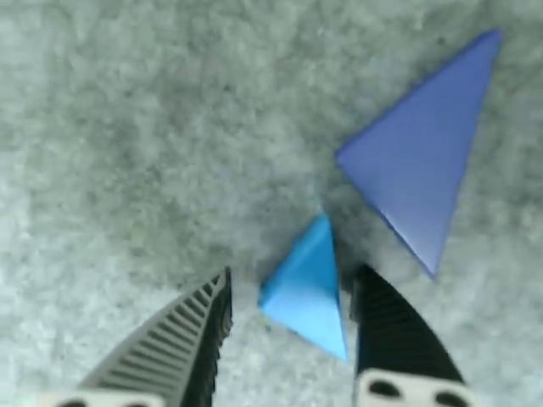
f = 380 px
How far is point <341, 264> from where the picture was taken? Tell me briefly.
11.7 centimeters, roughly.
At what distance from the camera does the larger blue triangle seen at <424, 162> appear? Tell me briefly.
Somewhere near 10.2 centimeters.
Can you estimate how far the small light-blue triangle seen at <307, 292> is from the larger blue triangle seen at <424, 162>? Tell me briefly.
Best guess: 4.7 centimeters.
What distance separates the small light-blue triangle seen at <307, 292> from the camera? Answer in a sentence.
It's 10.9 centimeters away.
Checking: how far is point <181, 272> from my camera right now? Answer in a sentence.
I'd estimate 11.4 centimeters.
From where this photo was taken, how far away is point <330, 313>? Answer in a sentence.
Point <330, 313> sits about 11.1 centimeters away.
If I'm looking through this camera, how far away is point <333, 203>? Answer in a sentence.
It's about 10.9 centimeters away.
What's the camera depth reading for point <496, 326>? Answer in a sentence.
Point <496, 326> sits about 13.0 centimeters away.
